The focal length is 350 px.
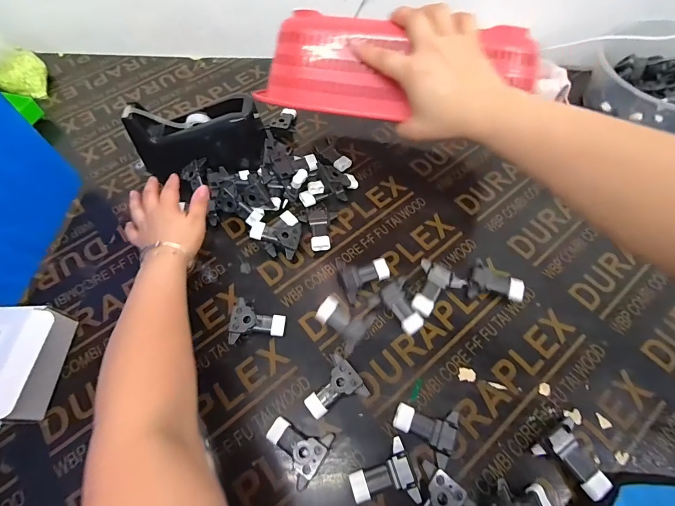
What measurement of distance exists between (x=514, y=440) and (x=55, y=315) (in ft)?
1.777

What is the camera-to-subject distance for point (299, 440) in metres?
0.359

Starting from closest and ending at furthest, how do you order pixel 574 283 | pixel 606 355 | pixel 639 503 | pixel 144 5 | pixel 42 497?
1. pixel 639 503
2. pixel 42 497
3. pixel 606 355
4. pixel 574 283
5. pixel 144 5

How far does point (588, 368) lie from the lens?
0.408 metres

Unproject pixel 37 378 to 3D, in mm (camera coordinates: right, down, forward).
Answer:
(-332, 139, 383)

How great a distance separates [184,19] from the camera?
0.728m

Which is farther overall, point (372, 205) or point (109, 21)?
point (109, 21)

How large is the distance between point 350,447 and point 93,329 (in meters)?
0.358

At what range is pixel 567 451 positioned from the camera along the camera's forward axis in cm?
35.4

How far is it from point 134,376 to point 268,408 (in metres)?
0.166

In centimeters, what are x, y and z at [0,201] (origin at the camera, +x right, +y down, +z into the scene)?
(-43.2, -6.6, 44.5)

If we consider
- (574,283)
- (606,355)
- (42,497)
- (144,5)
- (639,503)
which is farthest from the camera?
(144,5)

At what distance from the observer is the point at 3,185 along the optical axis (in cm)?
44.7

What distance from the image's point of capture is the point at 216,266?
0.489m

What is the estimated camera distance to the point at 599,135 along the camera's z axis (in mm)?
247

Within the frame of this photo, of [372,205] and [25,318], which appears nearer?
[25,318]

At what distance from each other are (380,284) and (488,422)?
0.201 metres

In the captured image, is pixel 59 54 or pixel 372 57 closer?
pixel 372 57

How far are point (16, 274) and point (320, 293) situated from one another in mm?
416

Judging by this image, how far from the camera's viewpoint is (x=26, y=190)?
0.476 metres

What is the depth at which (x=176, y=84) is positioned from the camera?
2.286 feet

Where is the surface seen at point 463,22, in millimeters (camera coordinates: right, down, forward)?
(116, -213, 319)

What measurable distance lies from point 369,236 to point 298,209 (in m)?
0.116
